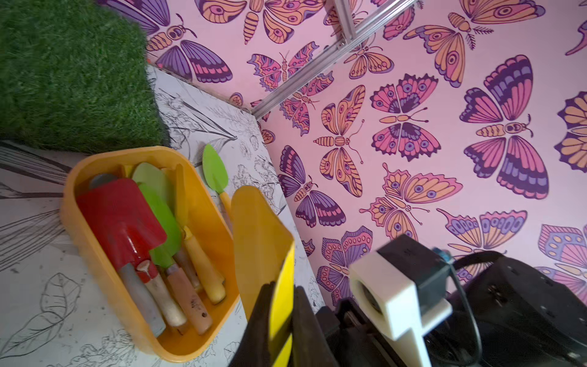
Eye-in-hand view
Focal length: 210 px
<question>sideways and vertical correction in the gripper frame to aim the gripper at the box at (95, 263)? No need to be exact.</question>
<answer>In the tool frame, pointing the fingers straight at the box at (95, 263) calls for a shift of 188 millimetres to the left and 74 millimetres down.</answer>
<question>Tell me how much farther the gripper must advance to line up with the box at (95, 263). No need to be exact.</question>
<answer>Along the gripper's pointing direction, the box at (95, 263) lies ahead of the fingertips by 86 millimetres.</answer>
